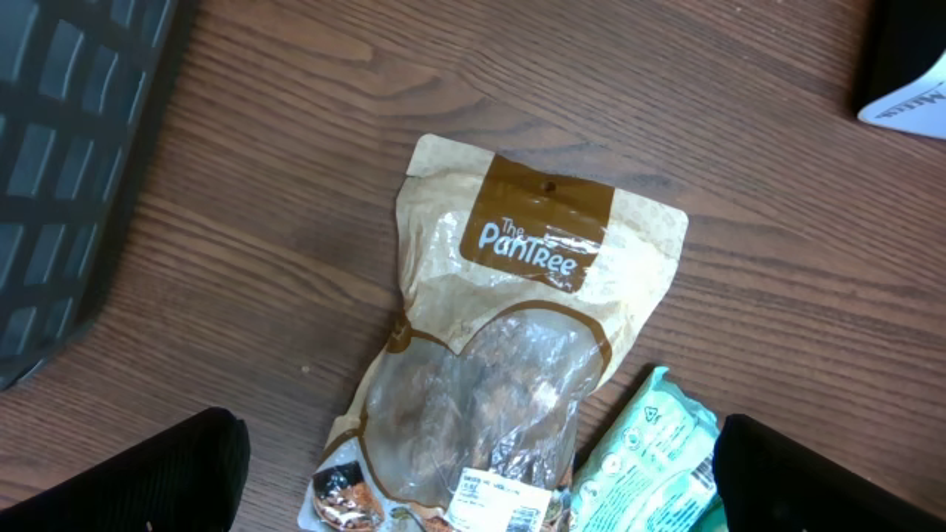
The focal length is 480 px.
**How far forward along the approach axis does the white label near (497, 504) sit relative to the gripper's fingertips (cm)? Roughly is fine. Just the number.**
10

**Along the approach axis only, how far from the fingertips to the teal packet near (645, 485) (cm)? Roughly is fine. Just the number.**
12

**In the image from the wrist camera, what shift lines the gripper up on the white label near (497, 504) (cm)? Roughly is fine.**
right 1; down 15

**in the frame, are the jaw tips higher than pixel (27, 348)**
no

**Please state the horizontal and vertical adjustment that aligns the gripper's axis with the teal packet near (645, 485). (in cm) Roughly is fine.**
right 10; down 16

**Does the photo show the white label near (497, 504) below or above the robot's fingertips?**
below

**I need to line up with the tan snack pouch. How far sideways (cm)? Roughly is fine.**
right 3

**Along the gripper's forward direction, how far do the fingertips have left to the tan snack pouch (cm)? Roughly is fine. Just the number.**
16

